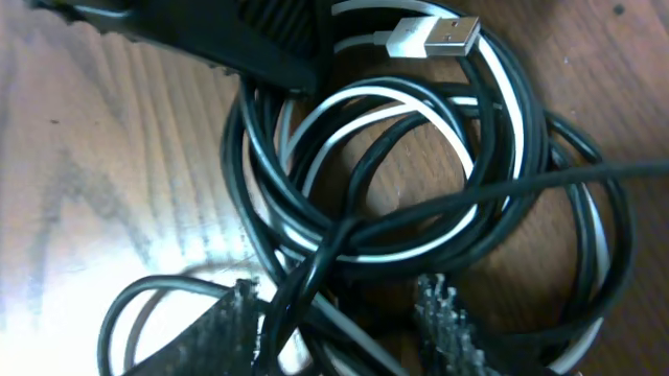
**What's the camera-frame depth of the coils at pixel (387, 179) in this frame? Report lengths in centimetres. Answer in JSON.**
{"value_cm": 12.3}

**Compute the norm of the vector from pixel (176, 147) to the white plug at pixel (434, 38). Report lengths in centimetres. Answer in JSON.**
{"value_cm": 10.8}

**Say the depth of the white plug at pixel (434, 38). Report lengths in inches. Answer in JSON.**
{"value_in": 3.9}

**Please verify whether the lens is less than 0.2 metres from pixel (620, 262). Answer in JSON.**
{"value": true}

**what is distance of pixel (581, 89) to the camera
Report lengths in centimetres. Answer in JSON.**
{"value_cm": 11.5}

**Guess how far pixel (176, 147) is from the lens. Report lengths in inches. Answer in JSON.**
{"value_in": 5.6}

